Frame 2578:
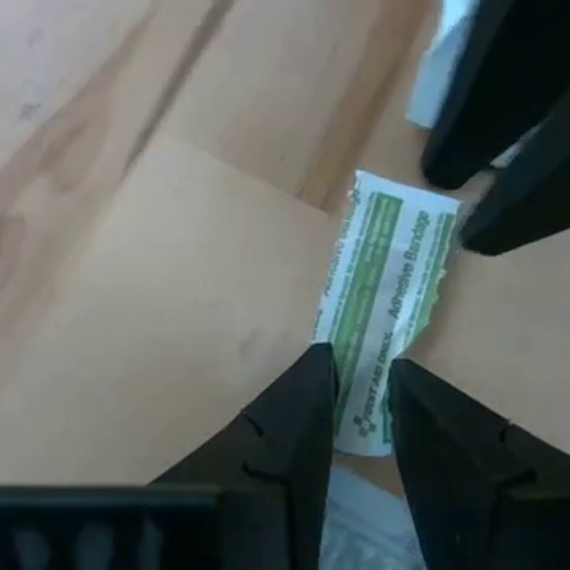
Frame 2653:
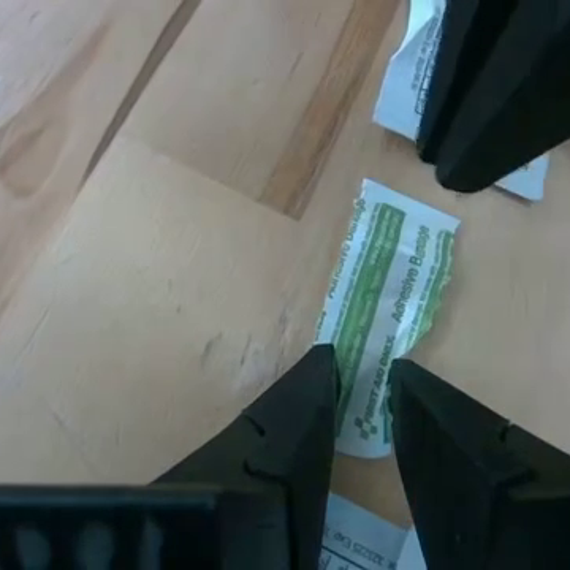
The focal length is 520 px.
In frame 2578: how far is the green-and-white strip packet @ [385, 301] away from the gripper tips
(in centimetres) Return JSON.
{"result_cm": 1.8}
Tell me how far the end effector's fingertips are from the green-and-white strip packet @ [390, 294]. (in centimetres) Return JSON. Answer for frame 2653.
{"result_cm": 2.0}
